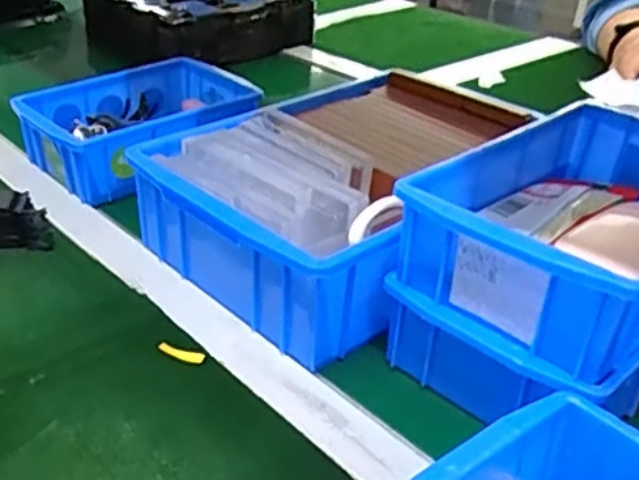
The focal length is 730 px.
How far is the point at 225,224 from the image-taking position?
17.03 inches

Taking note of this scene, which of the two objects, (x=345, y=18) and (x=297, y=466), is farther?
(x=345, y=18)

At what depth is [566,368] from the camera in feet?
1.182

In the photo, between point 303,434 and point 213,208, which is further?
point 213,208

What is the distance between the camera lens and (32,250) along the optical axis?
54.6 cm

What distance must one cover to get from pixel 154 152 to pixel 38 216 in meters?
0.108

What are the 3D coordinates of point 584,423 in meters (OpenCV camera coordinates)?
(0.115, 0.081, 0.335)

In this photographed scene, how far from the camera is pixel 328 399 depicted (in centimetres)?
42.5

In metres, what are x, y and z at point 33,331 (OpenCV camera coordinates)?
(-0.187, 0.059, 0.455)

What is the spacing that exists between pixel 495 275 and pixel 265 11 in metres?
0.685

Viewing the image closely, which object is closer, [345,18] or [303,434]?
[303,434]

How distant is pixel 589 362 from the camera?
1.168 ft

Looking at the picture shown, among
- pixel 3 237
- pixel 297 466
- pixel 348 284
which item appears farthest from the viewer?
pixel 3 237

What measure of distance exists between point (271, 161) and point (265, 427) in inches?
7.92

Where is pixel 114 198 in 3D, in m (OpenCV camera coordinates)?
(-0.178, -0.036, 0.619)

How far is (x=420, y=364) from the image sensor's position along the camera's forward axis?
43.8cm

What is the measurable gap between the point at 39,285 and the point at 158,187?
0.115 metres

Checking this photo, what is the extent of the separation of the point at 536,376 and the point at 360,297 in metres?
0.110

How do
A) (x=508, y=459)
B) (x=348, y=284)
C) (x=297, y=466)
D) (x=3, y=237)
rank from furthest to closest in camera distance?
(x=3, y=237) → (x=348, y=284) → (x=297, y=466) → (x=508, y=459)

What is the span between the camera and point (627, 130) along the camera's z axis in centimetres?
50.8

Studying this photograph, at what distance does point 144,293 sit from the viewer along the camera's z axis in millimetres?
504

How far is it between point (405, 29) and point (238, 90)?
1.901ft

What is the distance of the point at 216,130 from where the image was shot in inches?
22.02
